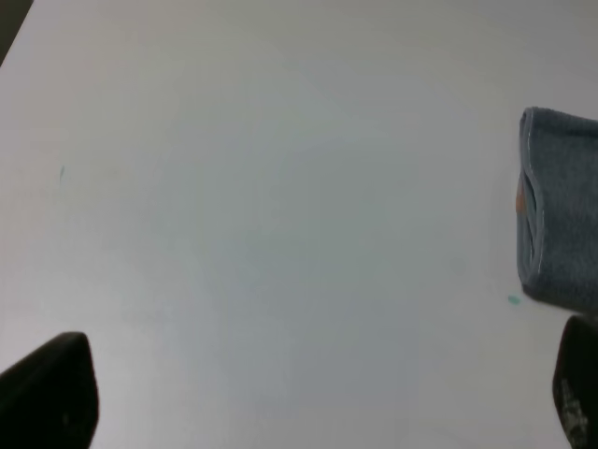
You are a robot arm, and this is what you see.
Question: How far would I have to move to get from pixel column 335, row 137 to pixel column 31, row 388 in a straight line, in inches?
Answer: Approximately 14.3 in.

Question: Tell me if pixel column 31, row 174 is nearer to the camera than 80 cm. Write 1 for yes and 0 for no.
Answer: 1

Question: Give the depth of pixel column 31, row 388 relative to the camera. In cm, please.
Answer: Approximately 9.9 cm.

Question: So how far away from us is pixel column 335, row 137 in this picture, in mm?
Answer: Approximately 441 mm.

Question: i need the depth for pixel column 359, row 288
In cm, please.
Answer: Approximately 37.5 cm.

